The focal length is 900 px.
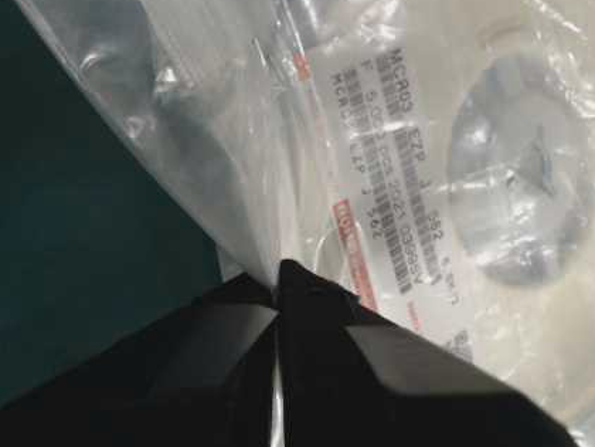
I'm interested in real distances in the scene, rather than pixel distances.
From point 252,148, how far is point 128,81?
0.026 meters

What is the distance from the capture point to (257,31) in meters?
0.179

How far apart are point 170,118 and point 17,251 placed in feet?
0.138

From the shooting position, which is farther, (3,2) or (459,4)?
(459,4)

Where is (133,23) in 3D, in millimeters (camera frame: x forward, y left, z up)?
(167, 30, 37)

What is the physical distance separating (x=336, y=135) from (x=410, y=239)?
1.12 inches

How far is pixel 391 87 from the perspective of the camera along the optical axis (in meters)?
0.192

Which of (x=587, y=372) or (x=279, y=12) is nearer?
(x=279, y=12)

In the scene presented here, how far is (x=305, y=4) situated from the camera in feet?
0.604

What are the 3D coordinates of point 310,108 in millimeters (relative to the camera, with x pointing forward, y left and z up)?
(185, -3, 24)

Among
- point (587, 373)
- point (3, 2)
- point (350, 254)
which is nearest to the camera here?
point (3, 2)

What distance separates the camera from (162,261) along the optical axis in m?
0.160

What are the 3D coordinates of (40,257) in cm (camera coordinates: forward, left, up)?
(14.5, 4.1, -0.5)

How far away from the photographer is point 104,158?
0.154m

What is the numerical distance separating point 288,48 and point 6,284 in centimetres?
7.5

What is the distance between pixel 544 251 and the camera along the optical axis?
8.65 inches

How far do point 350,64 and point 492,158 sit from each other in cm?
4.3

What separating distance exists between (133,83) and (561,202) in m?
0.112

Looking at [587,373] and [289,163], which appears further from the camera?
[587,373]

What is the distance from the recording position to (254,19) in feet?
0.587

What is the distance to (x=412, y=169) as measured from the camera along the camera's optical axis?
0.196 metres

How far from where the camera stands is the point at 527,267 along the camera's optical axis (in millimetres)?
217

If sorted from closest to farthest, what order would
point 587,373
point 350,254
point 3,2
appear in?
point 3,2 < point 350,254 < point 587,373
